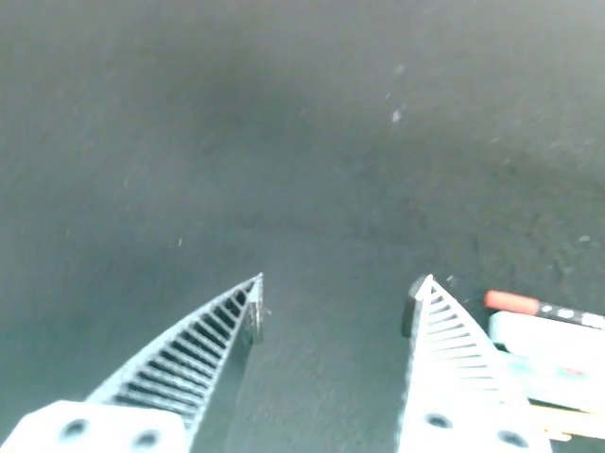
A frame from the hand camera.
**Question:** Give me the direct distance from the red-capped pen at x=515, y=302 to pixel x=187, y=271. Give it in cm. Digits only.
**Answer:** 18.1

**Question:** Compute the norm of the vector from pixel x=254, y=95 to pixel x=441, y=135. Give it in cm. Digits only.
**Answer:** 12.8

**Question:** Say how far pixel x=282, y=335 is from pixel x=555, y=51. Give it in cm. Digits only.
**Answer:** 26.7

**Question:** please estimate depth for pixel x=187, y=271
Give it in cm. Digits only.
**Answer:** 25.4

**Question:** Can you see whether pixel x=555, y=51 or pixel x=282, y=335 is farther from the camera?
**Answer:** pixel x=555, y=51

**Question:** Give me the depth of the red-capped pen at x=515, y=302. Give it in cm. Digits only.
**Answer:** 22.4

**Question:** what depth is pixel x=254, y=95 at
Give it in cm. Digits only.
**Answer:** 29.9

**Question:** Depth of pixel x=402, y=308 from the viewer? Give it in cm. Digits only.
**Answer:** 23.7

